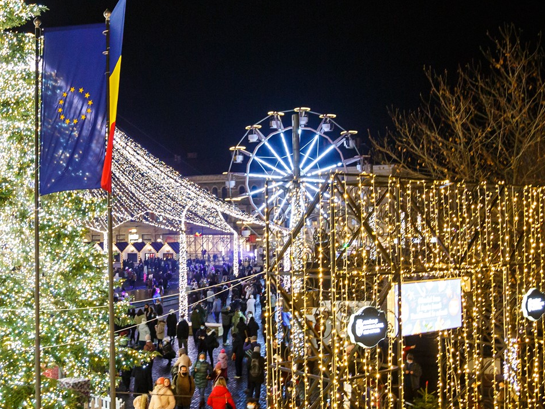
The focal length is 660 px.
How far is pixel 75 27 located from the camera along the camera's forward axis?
8842 millimetres

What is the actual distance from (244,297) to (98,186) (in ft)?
65.0

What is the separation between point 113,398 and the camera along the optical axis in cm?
872

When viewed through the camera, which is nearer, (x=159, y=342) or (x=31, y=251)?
(x=31, y=251)

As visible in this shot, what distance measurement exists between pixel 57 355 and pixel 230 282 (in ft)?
34.7

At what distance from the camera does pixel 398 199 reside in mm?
9773

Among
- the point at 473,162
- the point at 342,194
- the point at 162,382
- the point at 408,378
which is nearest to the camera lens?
the point at 342,194

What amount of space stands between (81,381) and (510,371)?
9.01 meters

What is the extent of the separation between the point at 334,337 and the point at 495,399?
4602 mm

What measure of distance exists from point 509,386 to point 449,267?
261 centimetres

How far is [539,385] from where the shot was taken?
11.9 metres

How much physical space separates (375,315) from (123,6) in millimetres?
4970

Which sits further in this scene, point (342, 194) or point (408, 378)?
point (408, 378)

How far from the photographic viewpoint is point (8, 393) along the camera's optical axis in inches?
453

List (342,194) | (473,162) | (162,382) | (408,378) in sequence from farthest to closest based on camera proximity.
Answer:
(473,162) → (408,378) → (162,382) → (342,194)

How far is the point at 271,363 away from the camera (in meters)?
8.33

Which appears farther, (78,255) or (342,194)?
(78,255)

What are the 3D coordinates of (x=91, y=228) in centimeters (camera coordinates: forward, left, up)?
(1481, 415, -56)

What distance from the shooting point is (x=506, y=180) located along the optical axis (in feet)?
57.3

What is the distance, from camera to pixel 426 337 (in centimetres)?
2078

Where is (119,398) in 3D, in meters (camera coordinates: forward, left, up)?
(15.08, 3.58, -4.52)

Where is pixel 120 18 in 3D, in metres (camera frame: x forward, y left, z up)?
(8.47, 1.99, 2.43)

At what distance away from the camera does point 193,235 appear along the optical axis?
51054mm
